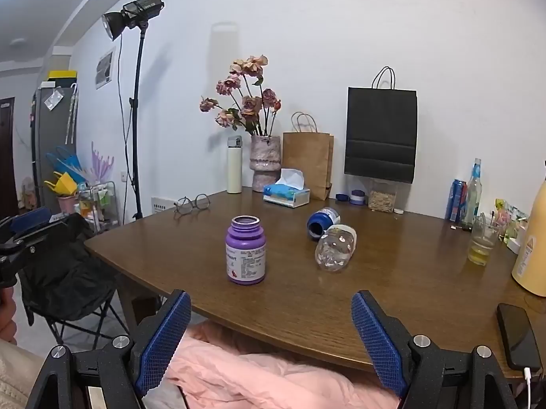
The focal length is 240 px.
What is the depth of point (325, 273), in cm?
41.5
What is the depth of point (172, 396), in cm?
29.4
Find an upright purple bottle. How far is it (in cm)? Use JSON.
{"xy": [246, 252], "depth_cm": 35.4}
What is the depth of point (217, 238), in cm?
54.7
